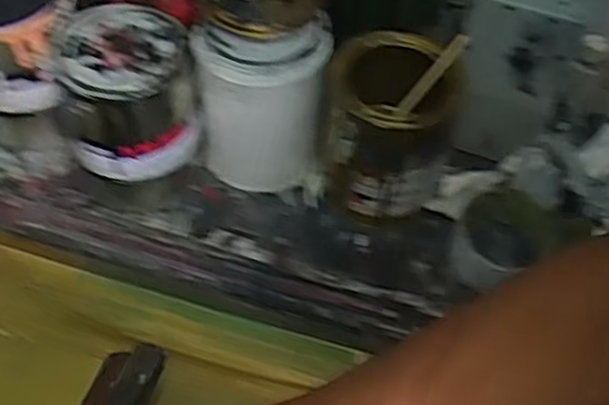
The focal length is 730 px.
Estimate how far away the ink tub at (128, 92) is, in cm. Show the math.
Endpoints: (128, 3), (128, 183)
Physical size ≈ 15.1 cm
Apparent size = 183 − 3 = 180 px
Depth = focal length × physical size / apparent size = 730 × 15.1 / 180 = 61.2 cm
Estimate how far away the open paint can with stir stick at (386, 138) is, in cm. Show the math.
Endpoints: (394, 30), (394, 220)
Physical size ≈ 16.5 cm
Apparent size = 220 − 30 = 190 px
Depth = focal length × physical size / apparent size = 730 × 16.5 / 190 = 63.4 cm
